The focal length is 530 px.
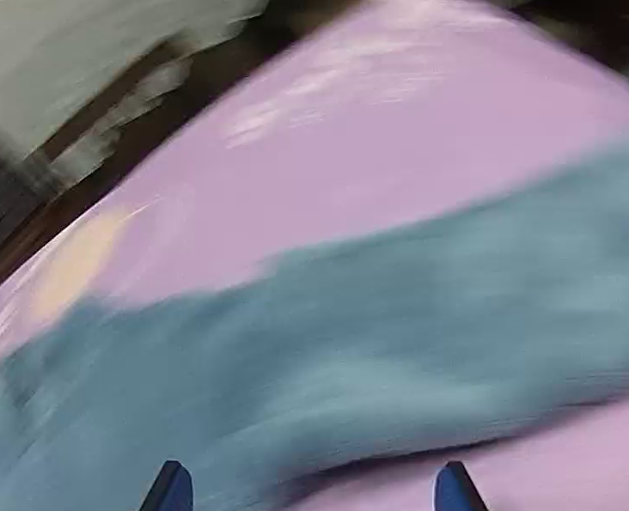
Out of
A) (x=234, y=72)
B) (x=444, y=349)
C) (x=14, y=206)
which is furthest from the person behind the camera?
(x=14, y=206)

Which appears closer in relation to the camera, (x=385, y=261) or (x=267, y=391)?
(x=267, y=391)

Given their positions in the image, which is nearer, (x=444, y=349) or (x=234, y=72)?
(x=444, y=349)

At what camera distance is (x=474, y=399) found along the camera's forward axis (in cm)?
16.9

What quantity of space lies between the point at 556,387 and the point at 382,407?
0.200ft

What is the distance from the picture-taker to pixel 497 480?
0.156m

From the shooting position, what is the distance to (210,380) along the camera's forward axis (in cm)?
24.4

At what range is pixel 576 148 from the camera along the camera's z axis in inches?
9.72

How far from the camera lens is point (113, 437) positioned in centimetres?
26.1

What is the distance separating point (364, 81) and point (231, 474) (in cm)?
35.3

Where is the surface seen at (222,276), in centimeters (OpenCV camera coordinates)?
(-6.2, 1.4, 35.0)

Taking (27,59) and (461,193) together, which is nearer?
(461,193)

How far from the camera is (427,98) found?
0.366 meters

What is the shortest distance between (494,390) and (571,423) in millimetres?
30

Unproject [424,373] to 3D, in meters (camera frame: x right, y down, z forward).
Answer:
(0.041, 0.043, 0.189)

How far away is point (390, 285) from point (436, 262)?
0.023 m

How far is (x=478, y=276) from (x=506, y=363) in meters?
0.048

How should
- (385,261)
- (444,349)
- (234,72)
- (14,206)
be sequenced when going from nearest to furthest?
(444,349) → (385,261) → (234,72) → (14,206)

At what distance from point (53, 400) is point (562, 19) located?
127.7 centimetres

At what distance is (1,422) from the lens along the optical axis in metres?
0.351

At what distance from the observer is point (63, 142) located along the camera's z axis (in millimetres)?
874

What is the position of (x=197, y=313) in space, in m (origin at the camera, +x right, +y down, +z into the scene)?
(-0.065, 0.031, 0.286)

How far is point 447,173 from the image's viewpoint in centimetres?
29.3
